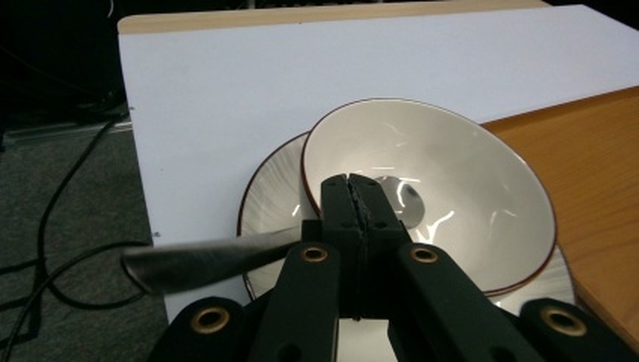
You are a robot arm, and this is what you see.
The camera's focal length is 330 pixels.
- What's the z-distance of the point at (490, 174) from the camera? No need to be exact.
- 0.17 metres
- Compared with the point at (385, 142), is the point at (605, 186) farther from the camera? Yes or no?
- yes
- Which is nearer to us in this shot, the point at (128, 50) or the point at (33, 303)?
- the point at (128, 50)
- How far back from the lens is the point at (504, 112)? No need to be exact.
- 0.34 metres
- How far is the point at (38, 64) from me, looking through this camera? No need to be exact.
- 1.09 metres
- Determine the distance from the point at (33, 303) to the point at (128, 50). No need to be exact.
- 0.80 metres
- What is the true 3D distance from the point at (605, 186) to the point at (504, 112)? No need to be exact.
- 0.11 metres
